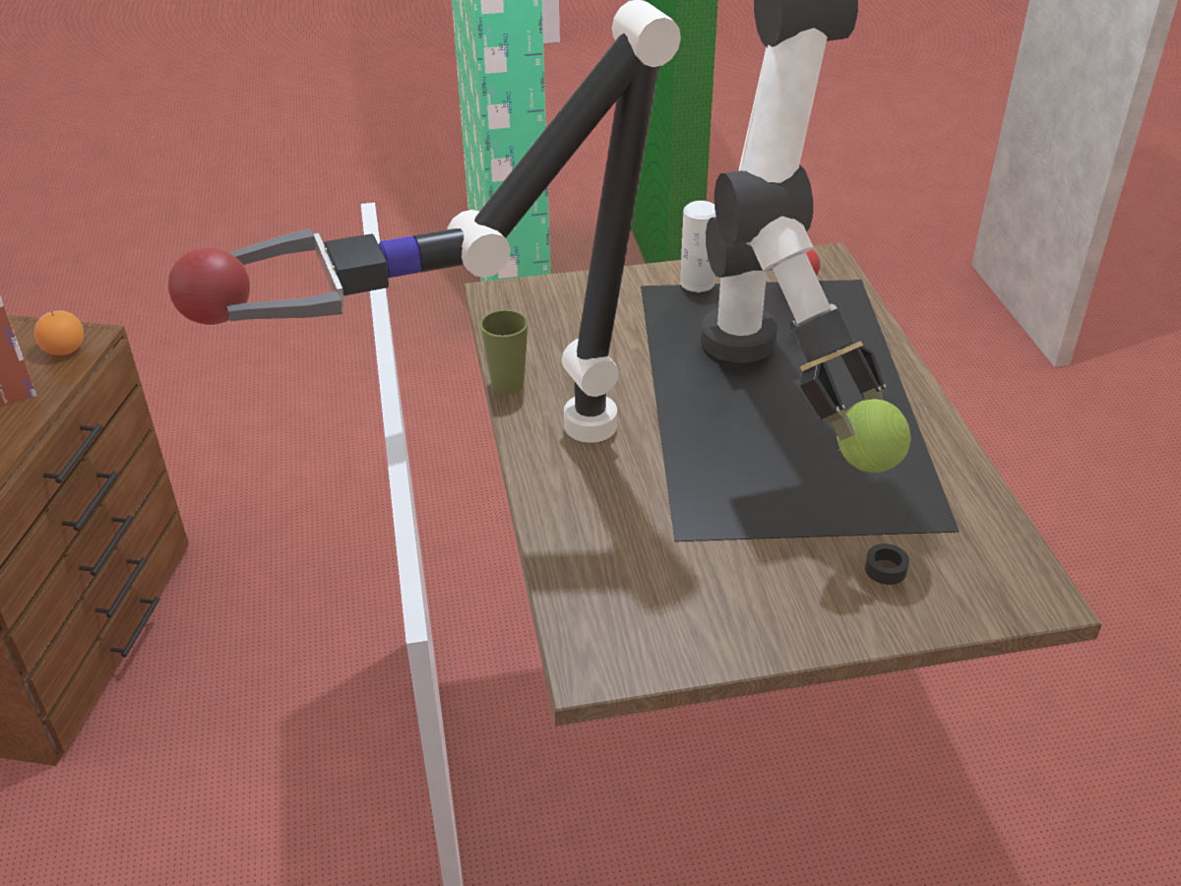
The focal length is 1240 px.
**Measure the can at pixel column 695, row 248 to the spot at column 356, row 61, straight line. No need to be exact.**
3.1 meters.

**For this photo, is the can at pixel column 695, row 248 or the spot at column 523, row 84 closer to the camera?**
The can at pixel column 695, row 248.

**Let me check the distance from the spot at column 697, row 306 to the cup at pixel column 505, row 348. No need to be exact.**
0.4 meters.

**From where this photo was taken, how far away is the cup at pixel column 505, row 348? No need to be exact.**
1.7 meters.

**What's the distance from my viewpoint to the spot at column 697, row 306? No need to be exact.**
1.9 meters.

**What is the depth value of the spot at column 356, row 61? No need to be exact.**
4.6 meters.

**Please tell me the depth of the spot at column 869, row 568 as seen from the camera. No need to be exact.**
1.4 meters.

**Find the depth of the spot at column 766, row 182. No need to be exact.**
1.4 meters.

